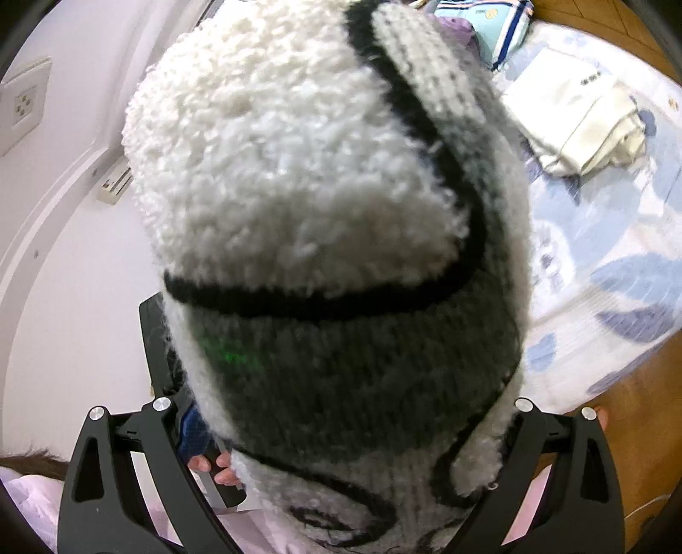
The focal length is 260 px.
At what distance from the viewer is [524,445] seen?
0.057 metres
